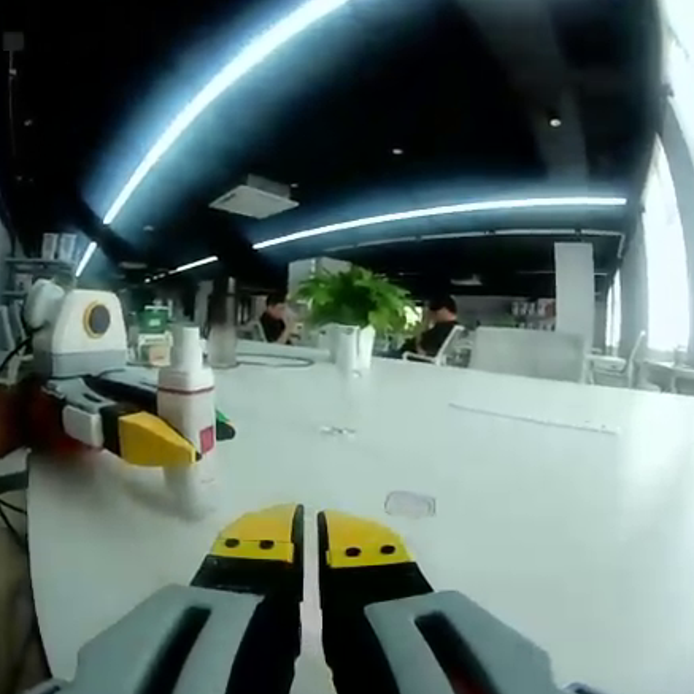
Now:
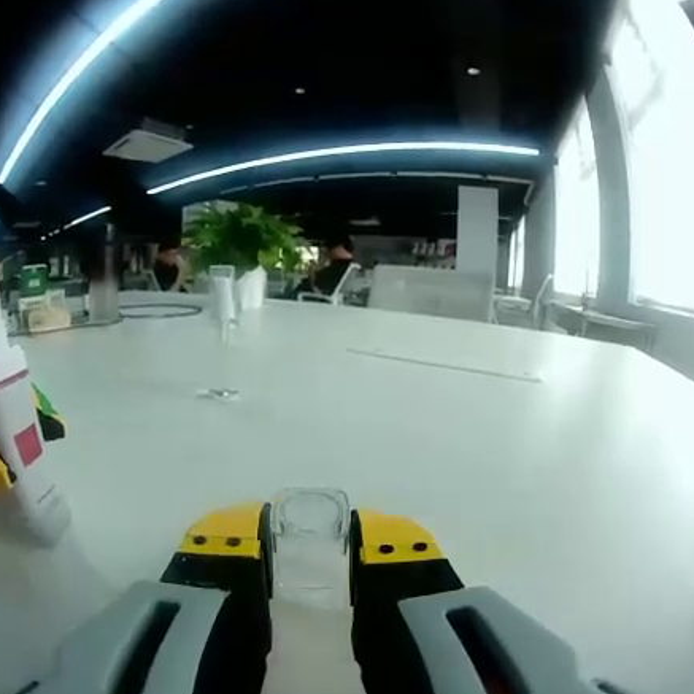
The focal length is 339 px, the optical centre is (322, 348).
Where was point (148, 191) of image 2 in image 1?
[254, 245]
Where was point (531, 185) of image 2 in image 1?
[622, 236]
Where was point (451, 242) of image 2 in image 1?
[551, 301]
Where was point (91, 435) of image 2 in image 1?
[229, 450]
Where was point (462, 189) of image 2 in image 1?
[558, 246]
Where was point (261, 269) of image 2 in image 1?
[371, 328]
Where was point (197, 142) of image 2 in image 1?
[302, 200]
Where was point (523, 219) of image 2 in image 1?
[618, 274]
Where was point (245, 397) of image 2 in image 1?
[360, 435]
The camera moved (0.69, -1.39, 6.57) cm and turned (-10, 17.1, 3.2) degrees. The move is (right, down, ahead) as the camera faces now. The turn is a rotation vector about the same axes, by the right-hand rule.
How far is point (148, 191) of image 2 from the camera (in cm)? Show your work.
In image 1: (254, 245)
Lens distortion: too large to triangulate
Estimated depth ≈ 460.1 cm
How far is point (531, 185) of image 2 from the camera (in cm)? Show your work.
In image 1: (622, 236)
Lens distortion: too large to triangulate
Estimated depth ≈ 415.8 cm
